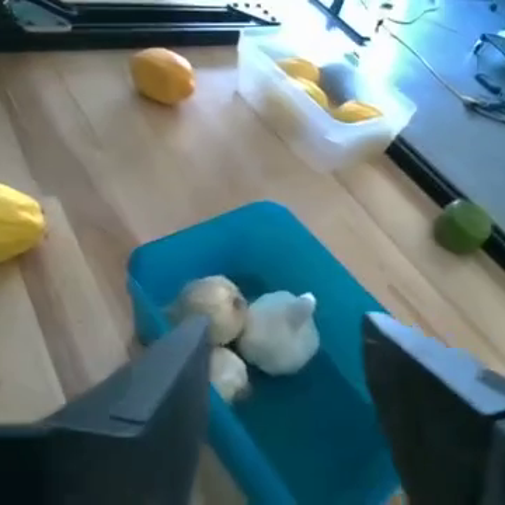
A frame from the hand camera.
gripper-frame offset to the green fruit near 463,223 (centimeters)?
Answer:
Using the gripper's own axes, the move from the fingertips to the green fruit near 463,223 is 19 cm to the right, 7 cm down and 31 cm forward.
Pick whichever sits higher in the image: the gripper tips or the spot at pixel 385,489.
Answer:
In the image, the gripper tips appear higher than the spot at pixel 385,489.
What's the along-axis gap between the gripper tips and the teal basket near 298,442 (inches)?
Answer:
The approach-axis offset between the TCP and the teal basket near 298,442 is 5 in.
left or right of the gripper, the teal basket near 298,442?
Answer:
For alignment with the teal basket near 298,442, the direction of travel is right.
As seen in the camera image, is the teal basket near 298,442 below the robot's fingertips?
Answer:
Yes.
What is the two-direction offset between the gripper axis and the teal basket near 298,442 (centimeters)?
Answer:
The in-plane displacement from the gripper axis to the teal basket near 298,442 amounts to 2 cm to the right and 15 cm down.
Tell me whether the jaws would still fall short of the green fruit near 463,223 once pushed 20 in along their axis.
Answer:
No
